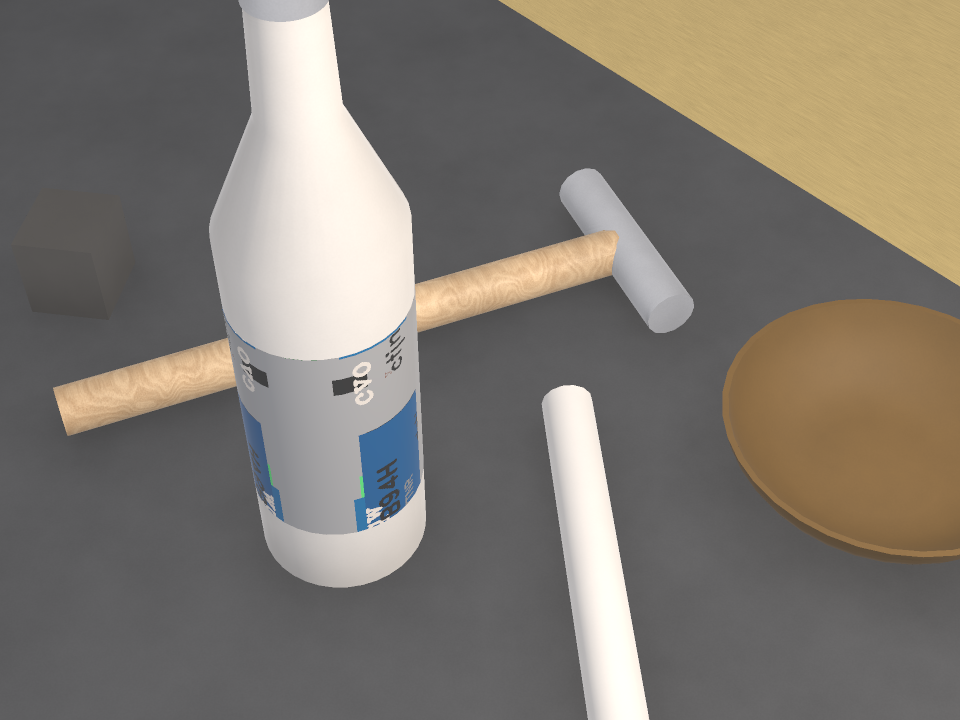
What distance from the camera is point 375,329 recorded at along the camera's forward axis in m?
0.549

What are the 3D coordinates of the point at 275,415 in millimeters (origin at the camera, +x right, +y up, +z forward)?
(-81, -22, 578)

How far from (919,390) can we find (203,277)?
38.2cm

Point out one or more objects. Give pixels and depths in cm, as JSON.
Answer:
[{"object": "hammer", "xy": [436, 307], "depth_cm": 75.2}]

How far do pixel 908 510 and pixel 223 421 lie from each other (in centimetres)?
33.4

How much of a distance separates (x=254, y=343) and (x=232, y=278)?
0.031 m

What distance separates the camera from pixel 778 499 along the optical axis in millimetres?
642

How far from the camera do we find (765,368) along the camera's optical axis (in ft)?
2.354

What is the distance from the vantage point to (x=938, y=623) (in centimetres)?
64.4

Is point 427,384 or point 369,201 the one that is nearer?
point 369,201

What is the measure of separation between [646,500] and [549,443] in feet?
0.175

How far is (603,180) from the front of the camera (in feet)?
2.678

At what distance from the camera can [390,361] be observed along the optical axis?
22.37 inches

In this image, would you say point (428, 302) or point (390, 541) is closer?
point (390, 541)

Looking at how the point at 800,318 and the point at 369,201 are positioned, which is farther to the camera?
the point at 800,318

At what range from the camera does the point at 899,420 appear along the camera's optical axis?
0.720 m

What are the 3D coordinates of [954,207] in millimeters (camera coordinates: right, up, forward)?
(598, 192, 1836)

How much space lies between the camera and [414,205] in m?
0.838
